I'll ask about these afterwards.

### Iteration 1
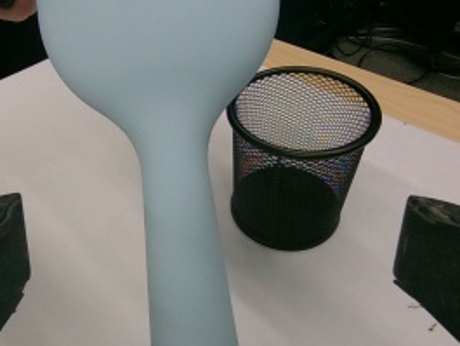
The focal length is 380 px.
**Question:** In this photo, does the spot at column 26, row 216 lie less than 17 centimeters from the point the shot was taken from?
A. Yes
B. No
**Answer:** B.

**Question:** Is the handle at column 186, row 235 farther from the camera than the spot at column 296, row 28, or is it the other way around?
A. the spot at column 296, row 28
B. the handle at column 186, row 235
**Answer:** A.


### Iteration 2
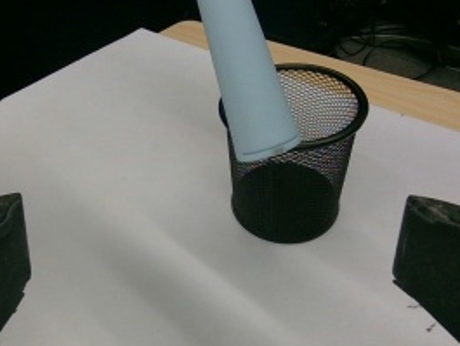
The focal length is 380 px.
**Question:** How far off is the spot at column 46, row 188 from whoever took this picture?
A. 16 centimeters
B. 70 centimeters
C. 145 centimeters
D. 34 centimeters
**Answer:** D.

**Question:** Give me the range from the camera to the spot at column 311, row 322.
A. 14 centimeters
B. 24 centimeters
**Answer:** B.

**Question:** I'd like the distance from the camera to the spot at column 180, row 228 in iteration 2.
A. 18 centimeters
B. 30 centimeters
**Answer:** B.


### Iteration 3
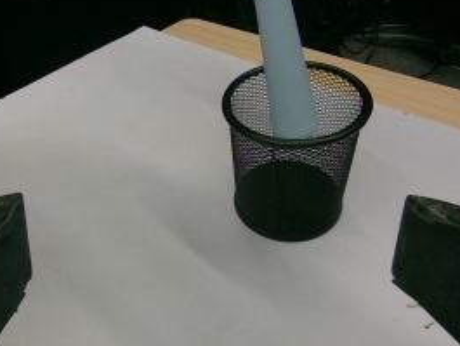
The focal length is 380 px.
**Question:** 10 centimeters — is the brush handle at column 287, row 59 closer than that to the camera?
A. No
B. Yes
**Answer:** A.

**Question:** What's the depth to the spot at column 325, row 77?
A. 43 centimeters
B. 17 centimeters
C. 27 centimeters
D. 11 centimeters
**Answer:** C.

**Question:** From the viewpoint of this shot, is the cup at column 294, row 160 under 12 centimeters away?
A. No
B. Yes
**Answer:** A.

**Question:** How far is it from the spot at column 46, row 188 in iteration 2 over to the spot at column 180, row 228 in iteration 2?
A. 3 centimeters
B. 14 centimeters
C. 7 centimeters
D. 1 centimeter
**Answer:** B.

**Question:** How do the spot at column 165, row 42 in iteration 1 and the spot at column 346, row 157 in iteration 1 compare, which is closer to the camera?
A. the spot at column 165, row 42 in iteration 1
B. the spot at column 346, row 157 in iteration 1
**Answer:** A.

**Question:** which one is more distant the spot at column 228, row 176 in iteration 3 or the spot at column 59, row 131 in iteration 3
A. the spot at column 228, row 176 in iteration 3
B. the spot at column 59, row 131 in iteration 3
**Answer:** B.

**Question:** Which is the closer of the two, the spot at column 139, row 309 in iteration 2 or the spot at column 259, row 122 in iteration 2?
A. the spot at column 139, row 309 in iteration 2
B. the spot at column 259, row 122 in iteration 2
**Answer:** B.

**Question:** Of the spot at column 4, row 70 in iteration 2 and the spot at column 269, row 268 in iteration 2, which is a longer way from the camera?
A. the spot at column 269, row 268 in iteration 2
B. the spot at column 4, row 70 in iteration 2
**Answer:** B.

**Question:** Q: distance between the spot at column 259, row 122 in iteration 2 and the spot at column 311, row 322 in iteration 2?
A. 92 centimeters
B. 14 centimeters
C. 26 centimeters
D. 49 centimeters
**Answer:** B.

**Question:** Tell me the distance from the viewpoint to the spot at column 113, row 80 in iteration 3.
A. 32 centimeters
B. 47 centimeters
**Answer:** B.

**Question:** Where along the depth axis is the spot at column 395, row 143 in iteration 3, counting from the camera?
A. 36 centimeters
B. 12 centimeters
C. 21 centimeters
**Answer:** A.

